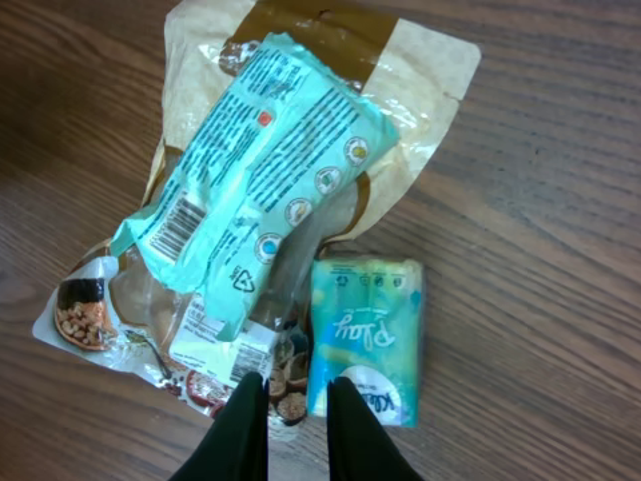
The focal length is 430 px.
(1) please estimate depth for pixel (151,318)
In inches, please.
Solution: 8.1 inches
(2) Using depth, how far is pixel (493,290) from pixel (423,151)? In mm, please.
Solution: 75 millimetres
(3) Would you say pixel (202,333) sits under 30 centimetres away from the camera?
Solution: Yes
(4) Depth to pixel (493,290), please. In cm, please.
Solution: 20.9 centimetres
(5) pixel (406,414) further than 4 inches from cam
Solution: Yes
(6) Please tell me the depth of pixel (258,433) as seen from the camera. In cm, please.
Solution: 7.8 centimetres
